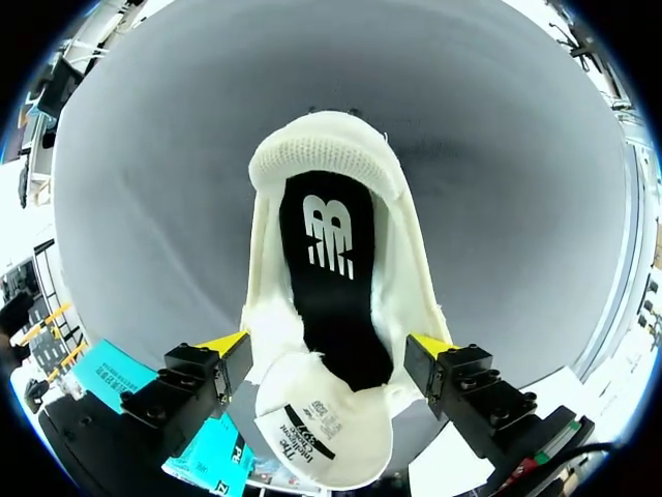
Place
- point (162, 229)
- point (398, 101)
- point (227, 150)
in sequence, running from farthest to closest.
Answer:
point (162, 229) > point (227, 150) > point (398, 101)

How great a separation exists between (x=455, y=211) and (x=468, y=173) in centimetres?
3.7

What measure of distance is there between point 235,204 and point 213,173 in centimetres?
3.7

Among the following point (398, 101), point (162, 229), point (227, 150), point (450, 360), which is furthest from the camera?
point (162, 229)

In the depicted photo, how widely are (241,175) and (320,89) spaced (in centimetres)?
9.8

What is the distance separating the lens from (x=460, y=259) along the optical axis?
6.89 inches

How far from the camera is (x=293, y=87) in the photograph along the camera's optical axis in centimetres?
14.0

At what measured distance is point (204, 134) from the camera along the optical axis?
0.15 meters

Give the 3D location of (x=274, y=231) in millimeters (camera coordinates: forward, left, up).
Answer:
(107, 27, 11)

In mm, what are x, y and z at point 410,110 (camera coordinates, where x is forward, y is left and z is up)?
(141, -65, 116)

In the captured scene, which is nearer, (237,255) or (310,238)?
(310,238)

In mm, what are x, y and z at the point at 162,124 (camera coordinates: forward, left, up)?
(151, 177, 138)

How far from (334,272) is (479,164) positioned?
15.8 cm

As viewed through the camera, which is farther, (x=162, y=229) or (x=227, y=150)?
(x=162, y=229)

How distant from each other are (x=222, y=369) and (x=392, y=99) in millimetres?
205

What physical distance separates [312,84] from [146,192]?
20.7 cm

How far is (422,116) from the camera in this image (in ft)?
0.46

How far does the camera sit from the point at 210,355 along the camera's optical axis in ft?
0.22

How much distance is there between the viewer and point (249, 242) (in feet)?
0.60

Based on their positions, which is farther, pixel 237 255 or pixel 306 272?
pixel 237 255

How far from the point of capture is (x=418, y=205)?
16.4cm

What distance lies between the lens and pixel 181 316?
21.8cm

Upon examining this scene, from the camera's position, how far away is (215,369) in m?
0.06
